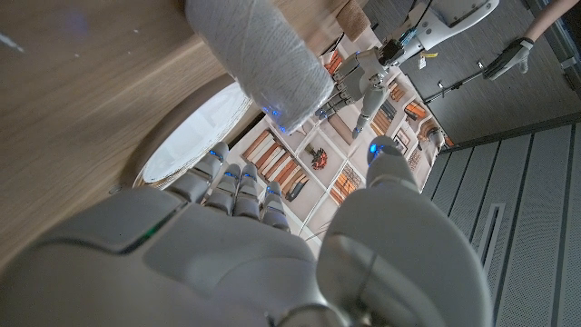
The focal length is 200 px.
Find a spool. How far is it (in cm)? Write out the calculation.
Position in the image: (260, 55)
Edge pixels: (230, 74), (289, 25)
Span in the image = sqrt((289 - 230)^2 + (74 - 25)^2) = 77 px
True span: about 4.7 cm
Distance from the camera = focal length * true span / span in the image = 200 * 4.7 / 77 = 12.2 cm
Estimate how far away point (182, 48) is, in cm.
15.5
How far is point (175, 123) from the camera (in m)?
0.221
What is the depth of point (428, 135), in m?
1.168
